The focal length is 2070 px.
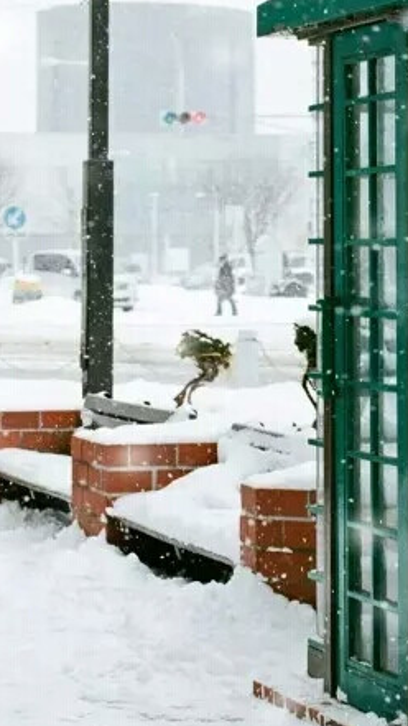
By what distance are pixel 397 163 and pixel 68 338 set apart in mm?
36492

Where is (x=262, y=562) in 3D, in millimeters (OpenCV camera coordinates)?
(280, 947, 9955)

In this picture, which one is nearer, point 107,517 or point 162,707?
point 162,707

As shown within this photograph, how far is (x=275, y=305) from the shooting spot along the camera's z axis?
191 feet

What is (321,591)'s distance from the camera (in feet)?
27.5

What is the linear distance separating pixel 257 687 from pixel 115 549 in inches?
136

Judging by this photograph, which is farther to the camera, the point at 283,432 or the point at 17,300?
the point at 17,300

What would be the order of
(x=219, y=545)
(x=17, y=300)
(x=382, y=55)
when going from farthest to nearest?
(x=17, y=300), (x=219, y=545), (x=382, y=55)

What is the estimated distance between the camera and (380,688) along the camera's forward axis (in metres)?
7.85

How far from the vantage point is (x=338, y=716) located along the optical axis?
312 inches

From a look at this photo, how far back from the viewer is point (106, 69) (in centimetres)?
1519

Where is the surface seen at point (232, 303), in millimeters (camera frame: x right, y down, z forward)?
(696, -1431, 50079)

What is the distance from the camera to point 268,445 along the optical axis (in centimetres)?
1187

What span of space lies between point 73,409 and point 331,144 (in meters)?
7.08

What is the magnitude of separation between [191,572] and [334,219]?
377 centimetres

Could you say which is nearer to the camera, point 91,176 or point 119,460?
point 119,460

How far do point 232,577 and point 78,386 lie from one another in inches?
622

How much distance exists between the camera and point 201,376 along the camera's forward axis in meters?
14.6

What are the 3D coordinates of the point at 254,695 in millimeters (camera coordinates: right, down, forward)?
(208, 1362, 8626)

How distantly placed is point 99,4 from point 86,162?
118 cm

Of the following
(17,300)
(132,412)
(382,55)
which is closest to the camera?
(382,55)

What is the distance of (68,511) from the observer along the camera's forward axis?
1414 cm

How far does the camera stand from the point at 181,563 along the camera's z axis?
11.7 metres
